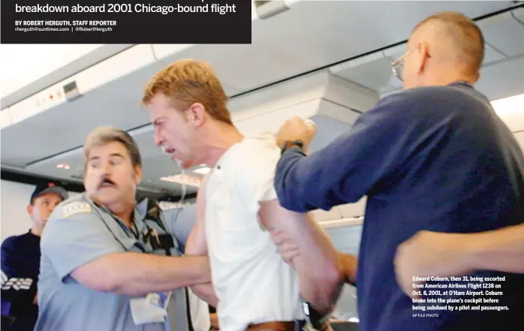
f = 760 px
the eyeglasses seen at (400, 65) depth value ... 197.2 cm
